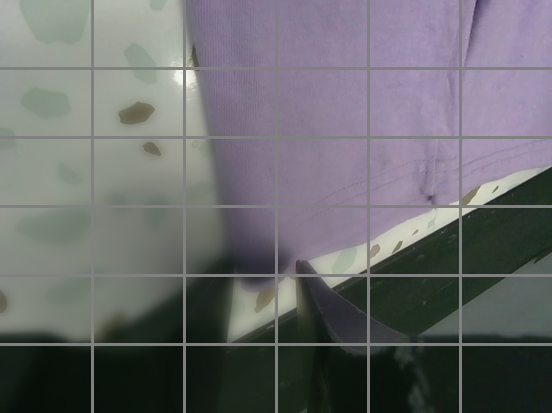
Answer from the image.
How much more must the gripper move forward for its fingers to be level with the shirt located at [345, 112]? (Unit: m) 0.039
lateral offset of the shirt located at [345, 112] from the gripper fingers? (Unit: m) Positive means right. 0.034
